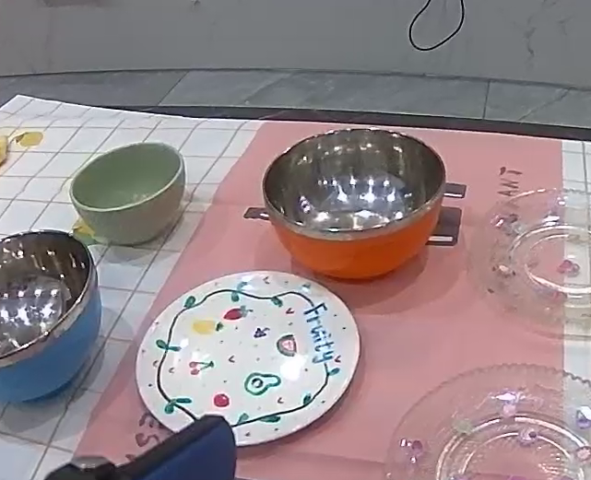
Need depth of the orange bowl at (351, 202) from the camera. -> 49.3 centimeters
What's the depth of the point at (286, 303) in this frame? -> 46.5 centimeters
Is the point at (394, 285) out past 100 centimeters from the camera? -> no
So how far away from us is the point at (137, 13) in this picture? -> 169.1 centimeters
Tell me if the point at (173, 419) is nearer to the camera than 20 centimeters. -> no
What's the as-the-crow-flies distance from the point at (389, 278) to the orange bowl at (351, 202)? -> 6.1 centimeters
